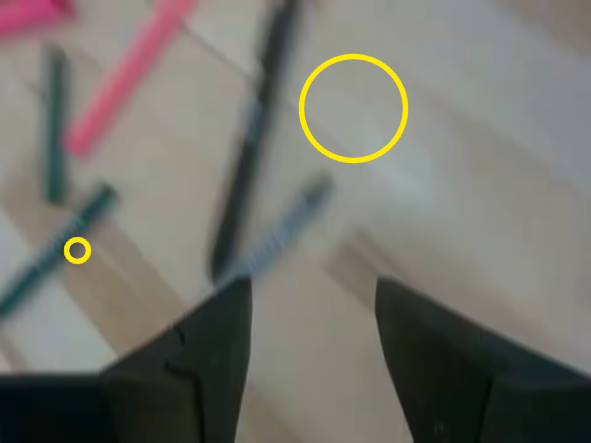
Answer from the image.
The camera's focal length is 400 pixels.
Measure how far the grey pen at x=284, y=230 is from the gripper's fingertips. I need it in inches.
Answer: 2.4
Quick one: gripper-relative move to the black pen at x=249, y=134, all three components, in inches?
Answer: left 0.9, up 1.2, forward 3.4
